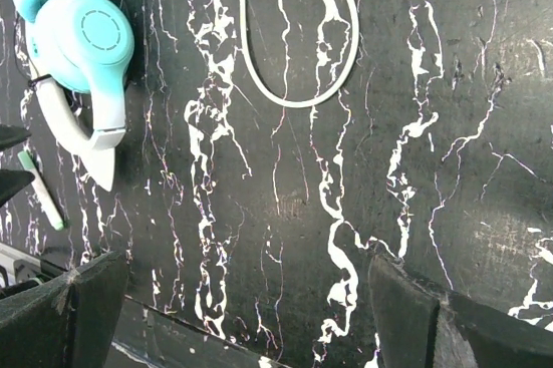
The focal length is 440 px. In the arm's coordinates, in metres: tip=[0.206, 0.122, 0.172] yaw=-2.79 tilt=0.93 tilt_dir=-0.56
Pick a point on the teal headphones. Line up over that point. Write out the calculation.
Teal headphones: pixel (76, 24)
Spot straight below the gripper: (414, 201)
Offset right in the image ≈ -0.265 m
Offset up in the image ≈ 0.130 m
Image right, in the arm's axes = (cos(yaw), sin(yaw)) = (cos(-2.79), sin(-2.79)) = (-0.939, -0.344)
Image up, in the arm's axes = (-sin(yaw), cos(yaw)) = (0.344, -0.939)
Move = offset right × image right + offset up × image up = -0.265 × (-0.939, -0.344) + 0.130 × (0.344, -0.939) = (0.294, -0.031) m
New position = tip + move = (0.206, 0.122) + (0.294, -0.031) = (0.500, 0.091) m
Distance to move = √(0.294² + (-0.031)²) = 0.296 m
Lined up before the move (within 0.02 m)? 0.296 ≥ 0.02, so no
